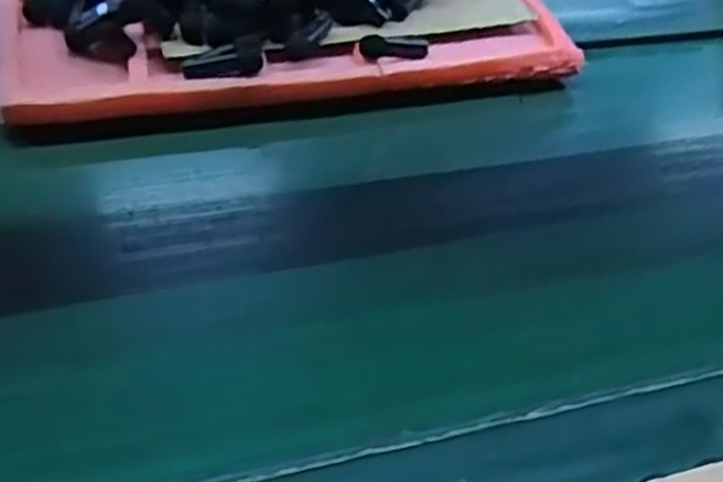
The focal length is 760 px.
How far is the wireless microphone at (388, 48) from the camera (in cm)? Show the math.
Edge pixels: (357, 47), (428, 47)
Actual span across the line of sight: about 6.2 cm
Span in the image = 428 - 357 = 71 px
Depth = focal length * actual span / span in the image = 760 * 6.2 / 71 = 66.4 cm
